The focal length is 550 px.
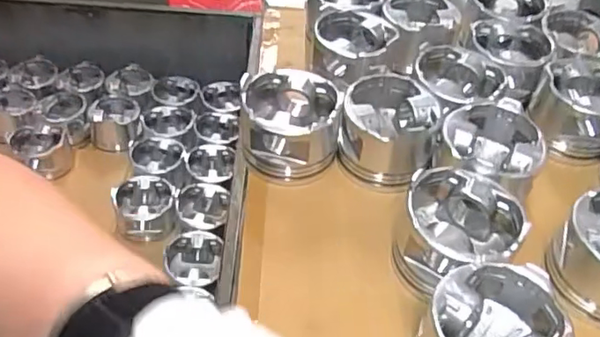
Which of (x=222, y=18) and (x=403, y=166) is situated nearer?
(x=403, y=166)

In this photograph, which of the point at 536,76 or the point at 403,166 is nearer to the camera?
the point at 403,166

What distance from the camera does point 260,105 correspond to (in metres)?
0.624

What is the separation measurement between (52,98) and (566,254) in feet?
3.392

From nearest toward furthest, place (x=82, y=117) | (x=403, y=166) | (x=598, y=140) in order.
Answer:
(x=403, y=166) < (x=598, y=140) < (x=82, y=117)

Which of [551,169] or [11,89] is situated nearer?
[551,169]

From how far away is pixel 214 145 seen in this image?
42.97 inches

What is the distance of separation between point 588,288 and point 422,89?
0.829 ft

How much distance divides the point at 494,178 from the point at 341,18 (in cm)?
30.0

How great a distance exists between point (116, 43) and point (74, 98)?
0.182m

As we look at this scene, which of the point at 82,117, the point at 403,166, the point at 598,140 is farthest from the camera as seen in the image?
the point at 82,117

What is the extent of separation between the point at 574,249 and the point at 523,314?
87 mm

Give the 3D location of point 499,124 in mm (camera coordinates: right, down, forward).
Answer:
(212, -47, 582)

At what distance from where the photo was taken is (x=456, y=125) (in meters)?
0.548

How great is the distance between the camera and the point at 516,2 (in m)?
0.767

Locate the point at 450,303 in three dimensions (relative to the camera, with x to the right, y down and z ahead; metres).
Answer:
(0.112, 0.100, 0.405)

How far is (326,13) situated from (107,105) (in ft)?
2.177

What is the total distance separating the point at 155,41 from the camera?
125.7cm

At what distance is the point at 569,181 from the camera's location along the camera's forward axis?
0.633 metres

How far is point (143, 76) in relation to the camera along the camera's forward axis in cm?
123.7

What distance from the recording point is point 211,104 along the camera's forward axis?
123.2 centimetres

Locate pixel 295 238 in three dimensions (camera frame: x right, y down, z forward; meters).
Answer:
(-0.004, 0.066, 0.517)

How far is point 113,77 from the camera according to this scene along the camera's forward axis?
4.103 feet
